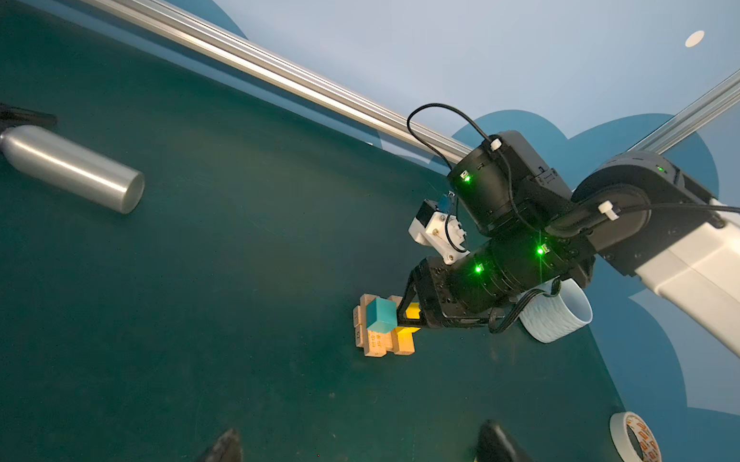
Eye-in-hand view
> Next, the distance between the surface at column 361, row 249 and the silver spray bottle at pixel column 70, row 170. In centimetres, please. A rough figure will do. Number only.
35
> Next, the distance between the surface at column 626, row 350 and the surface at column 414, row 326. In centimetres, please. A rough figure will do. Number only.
61
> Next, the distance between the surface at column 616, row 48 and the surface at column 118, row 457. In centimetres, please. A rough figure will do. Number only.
85
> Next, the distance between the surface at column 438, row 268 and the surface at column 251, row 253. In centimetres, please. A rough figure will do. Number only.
23
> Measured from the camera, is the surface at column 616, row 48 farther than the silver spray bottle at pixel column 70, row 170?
yes
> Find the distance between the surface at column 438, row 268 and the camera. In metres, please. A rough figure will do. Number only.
0.33
